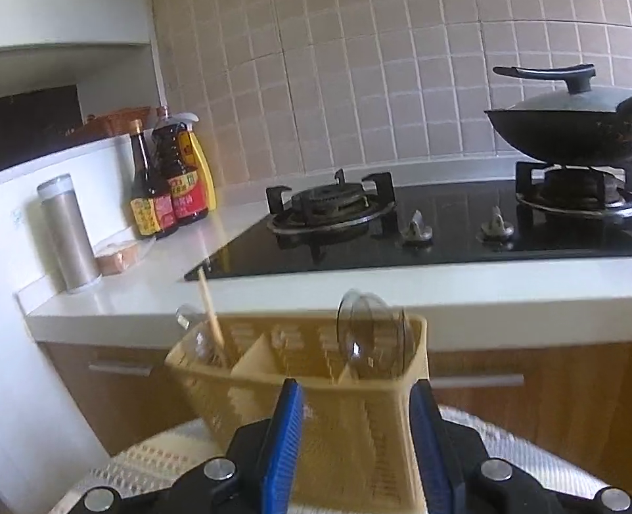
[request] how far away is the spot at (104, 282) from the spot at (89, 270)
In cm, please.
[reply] The real-world distance between the spot at (89, 270) and the spot at (104, 282) is approximately 3.9 centimeters.
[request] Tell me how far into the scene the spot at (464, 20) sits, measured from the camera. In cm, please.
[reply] From the lens, the spot at (464, 20) is about 72.8 centimeters away.
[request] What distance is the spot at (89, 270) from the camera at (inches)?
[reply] From the lens, the spot at (89, 270) is about 25.1 inches away.
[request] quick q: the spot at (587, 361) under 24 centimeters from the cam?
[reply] No
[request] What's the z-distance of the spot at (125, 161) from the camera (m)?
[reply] The depth of the spot at (125, 161) is 0.868 meters.
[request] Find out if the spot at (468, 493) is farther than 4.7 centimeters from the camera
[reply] Yes
